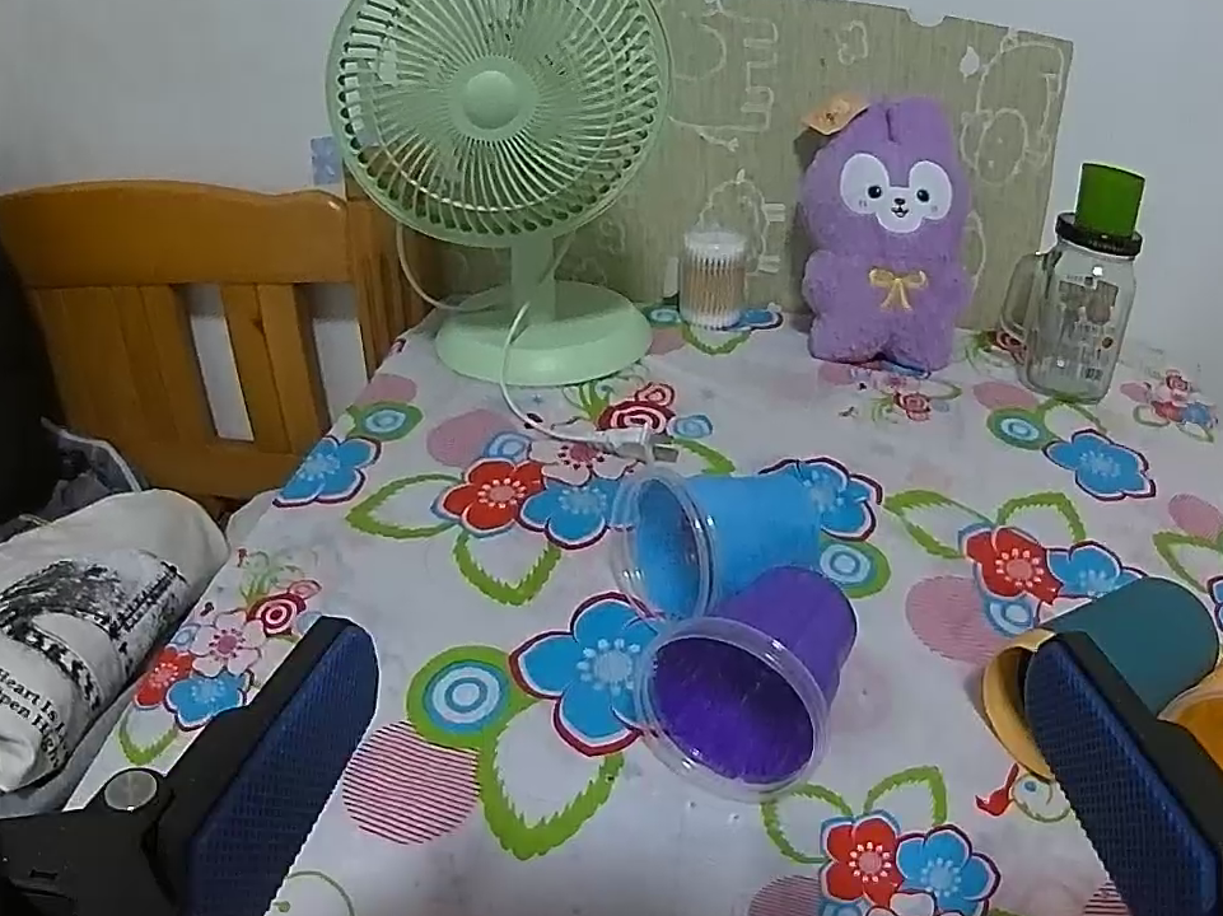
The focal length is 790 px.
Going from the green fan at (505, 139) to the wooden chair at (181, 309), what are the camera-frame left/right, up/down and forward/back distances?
0.440 m to the left; 0.060 m down; 0.266 m forward
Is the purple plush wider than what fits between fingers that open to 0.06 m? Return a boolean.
true
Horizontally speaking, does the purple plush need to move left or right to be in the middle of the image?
left
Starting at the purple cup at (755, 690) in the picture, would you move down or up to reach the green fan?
up
